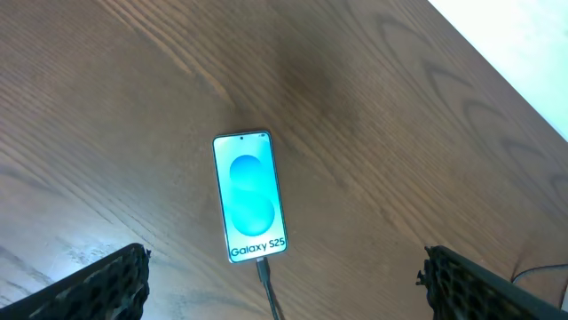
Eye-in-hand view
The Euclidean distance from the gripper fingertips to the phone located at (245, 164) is 24.9 centimetres.
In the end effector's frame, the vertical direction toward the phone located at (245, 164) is down.
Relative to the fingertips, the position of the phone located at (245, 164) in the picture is higher.
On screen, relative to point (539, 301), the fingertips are higher.
